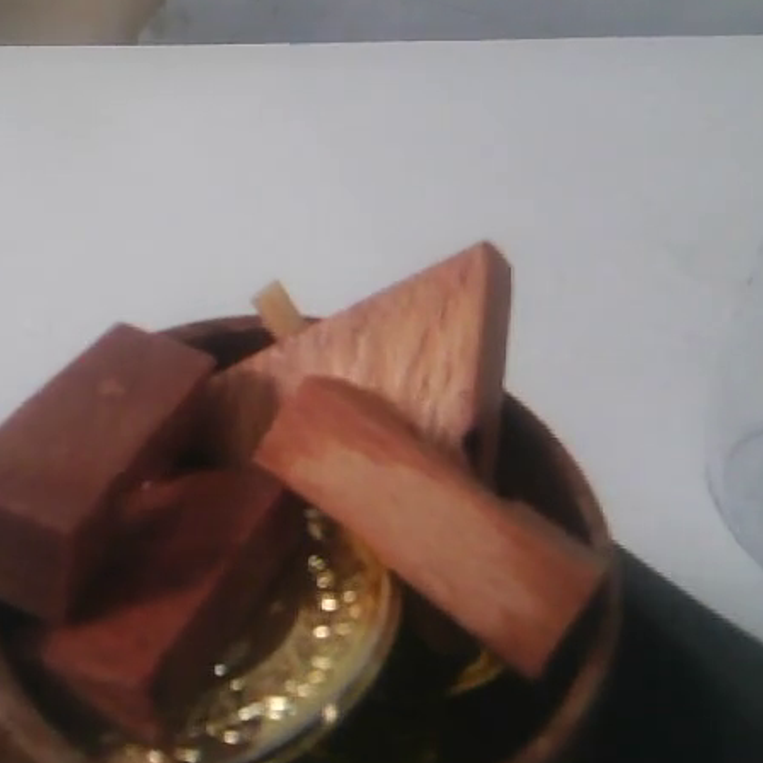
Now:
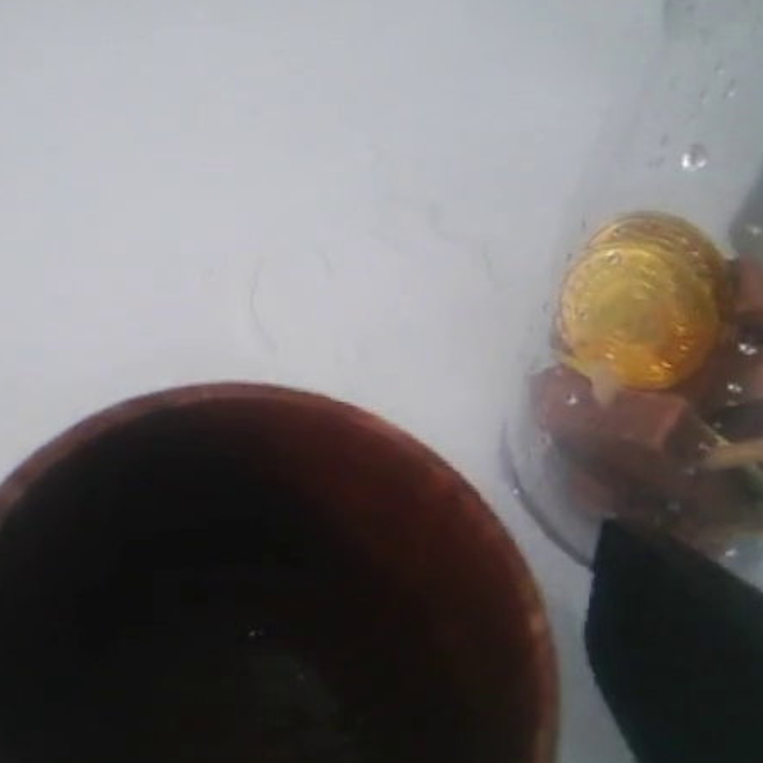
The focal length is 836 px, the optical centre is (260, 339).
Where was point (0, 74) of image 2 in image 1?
[317, 106]
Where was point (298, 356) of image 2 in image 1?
[525, 340]
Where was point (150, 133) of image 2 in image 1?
[433, 158]
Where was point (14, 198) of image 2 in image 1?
[301, 189]
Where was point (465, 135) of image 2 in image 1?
out of view
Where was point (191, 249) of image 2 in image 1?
[445, 245]
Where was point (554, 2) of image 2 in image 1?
out of view
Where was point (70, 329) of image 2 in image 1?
[320, 283]
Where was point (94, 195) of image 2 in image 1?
[369, 195]
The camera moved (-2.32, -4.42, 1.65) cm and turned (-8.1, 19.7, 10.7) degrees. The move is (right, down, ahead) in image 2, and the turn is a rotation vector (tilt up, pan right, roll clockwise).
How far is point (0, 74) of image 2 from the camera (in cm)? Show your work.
Same point in image 1: (317, 106)
Lens distortion: small
Without the rotation = (317, 106) rotated by (8.1, -19.7, -10.7) degrees = (-42, -21)
Disparity in y = -21 - 74 = -95 px
Pixels from centre = -21 - 339 = -360 px
Depth = (focal length × move down - pixels from centre × move ahead) / disparity = (836 × (-4.42) - (-360) × 1.65) / (-95) = (-3695.12 - (-594)) / (-95) = -3101.12 / (-95) = 32.6 cm
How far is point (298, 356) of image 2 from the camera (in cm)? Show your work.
Same point in image 1: (525, 340)
Lens distortion: small
Without the rotation = (525, 340) rotated by (8.1, -19.7, -10.7) degrees = (217, 202)
Disparity in y = 202 - 356 = -154 px
Pixels from centre = 202 - 339 = -137 px
Depth = (focal length × move down - pixels from centre × move ahead) / disparity = (836 × (-4.42) - (-137) × 1.65) / (-154) = (-3695.12 - (-226.05)) / (-154) = -3469.07 / (-154) = 22.5 cm
